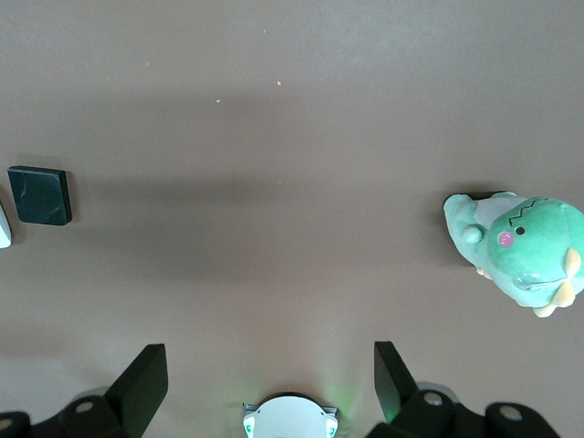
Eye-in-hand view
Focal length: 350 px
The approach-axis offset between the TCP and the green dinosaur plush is 20 cm.
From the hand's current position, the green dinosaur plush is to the right.
